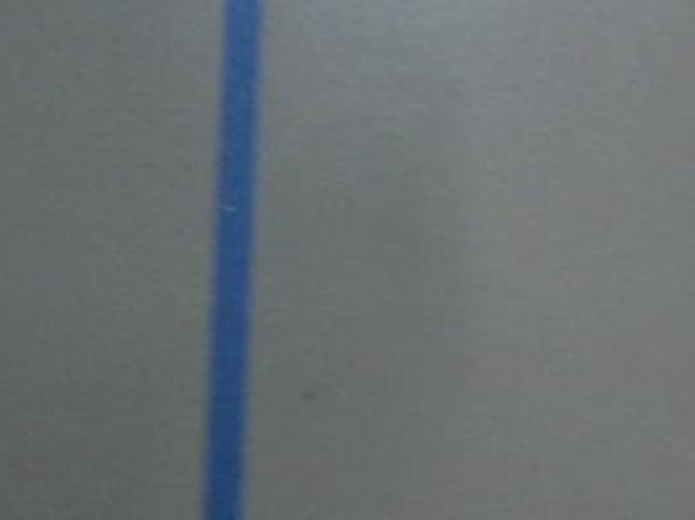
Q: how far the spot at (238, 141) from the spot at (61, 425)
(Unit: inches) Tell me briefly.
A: About 3.5 in, straight-line.
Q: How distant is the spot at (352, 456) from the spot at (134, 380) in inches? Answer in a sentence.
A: They're about 2.4 in apart.
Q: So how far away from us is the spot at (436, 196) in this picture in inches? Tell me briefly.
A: Maybe 12.9 in.
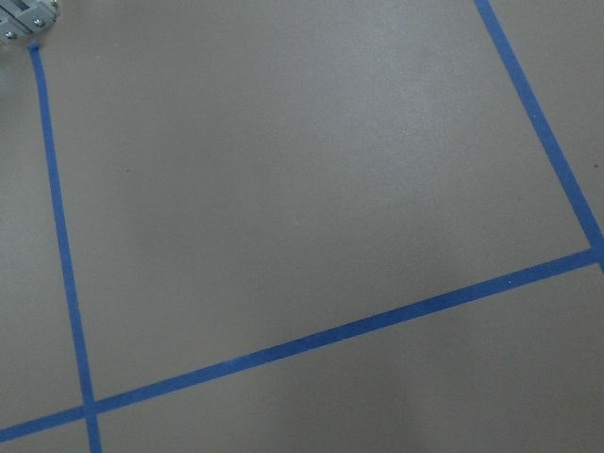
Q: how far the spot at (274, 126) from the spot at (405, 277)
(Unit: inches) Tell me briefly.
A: About 6.5 in, straight-line.
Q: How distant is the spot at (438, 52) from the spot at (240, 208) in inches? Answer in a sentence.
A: They're about 8.0 in apart.
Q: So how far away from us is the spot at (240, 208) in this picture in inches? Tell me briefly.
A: Maybe 14.1 in.
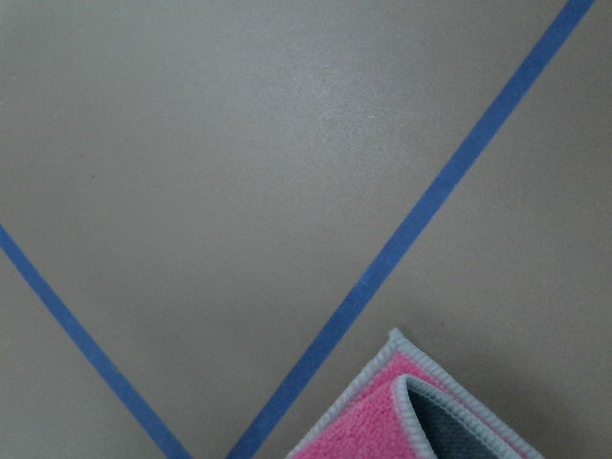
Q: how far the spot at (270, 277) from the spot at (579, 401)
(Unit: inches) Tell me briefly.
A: About 5.7 in, straight-line.
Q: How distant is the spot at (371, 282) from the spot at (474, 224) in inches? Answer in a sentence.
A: They're about 2.1 in apart.
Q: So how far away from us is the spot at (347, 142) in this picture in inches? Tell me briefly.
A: Maybe 9.1 in.
